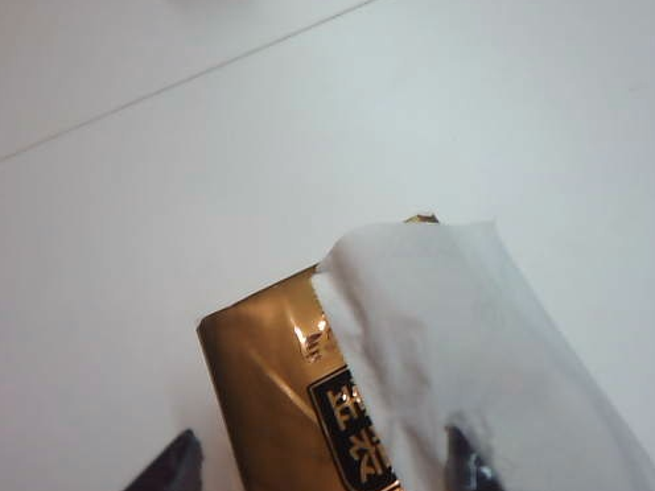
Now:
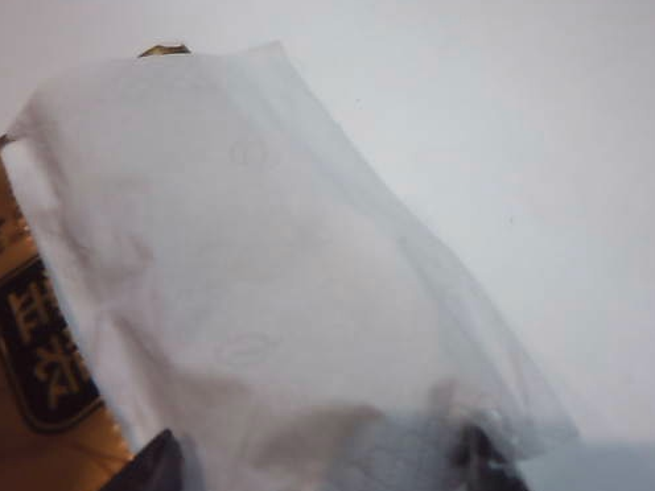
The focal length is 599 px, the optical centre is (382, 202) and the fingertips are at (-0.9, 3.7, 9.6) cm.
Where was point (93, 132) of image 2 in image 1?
[384, 282]
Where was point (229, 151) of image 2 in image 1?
[473, 308]
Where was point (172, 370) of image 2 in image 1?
[446, 472]
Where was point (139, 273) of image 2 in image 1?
[420, 394]
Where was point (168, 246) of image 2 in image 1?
[441, 377]
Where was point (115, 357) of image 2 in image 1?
[404, 454]
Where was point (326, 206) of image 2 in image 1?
[546, 366]
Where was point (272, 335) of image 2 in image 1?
[516, 461]
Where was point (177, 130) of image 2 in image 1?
[438, 287]
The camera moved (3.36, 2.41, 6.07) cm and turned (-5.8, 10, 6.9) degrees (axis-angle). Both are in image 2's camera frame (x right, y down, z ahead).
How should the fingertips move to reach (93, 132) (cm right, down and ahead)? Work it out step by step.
In image 1: (384, 282)
Lens distortion: small
Without the rotation = (384, 282) rotated by (5.8, -10, -6.9) degrees = (285, 227)
Shift in x = 285 - 93 = 192 px
Pixels from centre = 285 - 382 = -97 px
Depth = (focal length × move right - pixels from centre × move ahead) / shift = (599 × 3.36 - (-97) × 6.07) / 192 = (2012.64 - (-588.79)) / 192 = 2601.43 / 192 = 13.5 cm
Right of the camera = (x - centre x) × depth / focal length = (93 - 382) × 13.5 / 599 = -6.5 cm
Down from the camera = (y - centre y) × depth / focal length = (132 - 202) × 13.5 / 599 = -1.6 cm
Offset = (right, down, depth) - fingertips = (-6.5, -1.6, 13.5) - (-0.9, 3.7, 9.6) = (-5.6, -5.3, 3.9) cm
Between the fingers? no
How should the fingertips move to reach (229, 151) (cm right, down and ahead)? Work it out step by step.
In image 1: (473, 308)
Lens distortion: small
Without the rotation = (473, 308) rotated by (5.8, -10, -6.9) degrees = (376, 240)
Shift in x = 376 - 229 = 147 px
Pixels from centre = 376 - 382 = -6 px
Depth = (focal length × move right - pixels from centre × move ahead) / shift = (599 × 3.36 - (-6) × 6.07) / 147 = (2012.64 - (-36.42)) / 147 = 2049.06 / 147 = 13.9 cm
Right of the camera = (x - centre x) × depth / focal length = (229 - 382) × 13.9 / 599 = -3.6 cm
Down from the camera = (y - centre y) × depth / focal length = (151 - 202) × 13.9 / 599 = -1.2 cm
Offset = (right, down, depth) - fingertips = (-3.6, -1.2, 13.9) - (-0.9, 3.7, 9.6) = (-2.7, -4.9, 4.3) cm
Between the fingers? no
